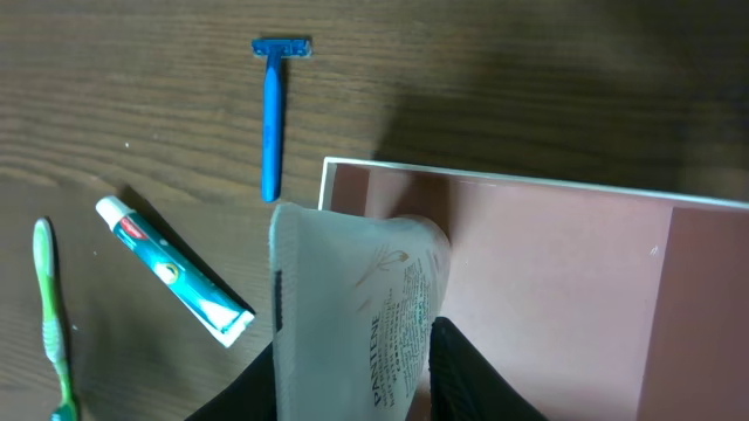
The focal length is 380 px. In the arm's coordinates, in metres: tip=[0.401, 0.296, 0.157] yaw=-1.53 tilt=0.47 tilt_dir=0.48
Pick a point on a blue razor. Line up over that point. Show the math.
Blue razor: at (276, 48)
Spot straight below the gripper: (424, 259)
Error right in the picture ≈ -0.099 m
Error up in the picture ≈ 0.142 m
Picture right, in the arm's axes = (cos(yaw), sin(yaw)) = (cos(-1.53), sin(-1.53)) = (0.041, -0.999)
Picture up, in the arm's axes = (-sin(yaw), cos(yaw)) = (0.999, 0.041)
Move = error right × picture right + error up × picture up = -0.099 × (0.041, -0.999) + 0.142 × (0.999, 0.041) = (0.138, 0.105) m
Goal = tip + move = (0.401, 0.296) + (0.138, 0.105) = (0.539, 0.401) m
Length of the move = √(0.138² + 0.105²) = 0.173 m
Lined up before the move (within 0.02 m)? 0.173 ≥ 0.02, so no
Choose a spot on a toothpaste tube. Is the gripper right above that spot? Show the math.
Toothpaste tube: at (225, 317)
Spot straight below the gripper: (424, 259)
Error right in the picture ≈ -0.143 m
Error up in the picture ≈ -0.047 m
Picture right, in the arm's axes = (cos(yaw), sin(yaw)) = (cos(-1.53), sin(-1.53)) = (0.041, -0.999)
Picture up, in the arm's axes = (-sin(yaw), cos(yaw)) = (0.999, 0.041)
Move = error right × picture right + error up × picture up = -0.143 × (0.041, -0.999) + (-0.047) × (0.999, 0.041) = (-0.053, 0.141) m
Goal = tip + move = (0.401, 0.296) + (-0.053, 0.141) = (0.348, 0.437) m
Length of the move = √((-0.053)² + 0.141²) = 0.151 m
Lined up (within 0.02 m)? 0.151 ≥ 0.02, so no
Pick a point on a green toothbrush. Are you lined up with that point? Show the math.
Green toothbrush: at (50, 329)
Spot straight below the gripper: (424, 259)
Error right in the picture ≈ -0.303 m
Error up in the picture ≈ -0.068 m
Picture right, in the arm's axes = (cos(yaw), sin(yaw)) = (cos(-1.53), sin(-1.53)) = (0.041, -0.999)
Picture up, in the arm's axes = (-sin(yaw), cos(yaw)) = (0.999, 0.041)
Move = error right × picture right + error up × picture up = -0.303 × (0.041, -0.999) + (-0.068) × (0.999, 0.041) = (-0.080, 0.300) m
Goal = tip + move = (0.401, 0.296) + (-0.080, 0.300) = (0.321, 0.596) m
Length of the move = √((-0.080)² + 0.300²) = 0.310 m
Lined up (within 0.02 m)? 0.310 ≥ 0.02, so no
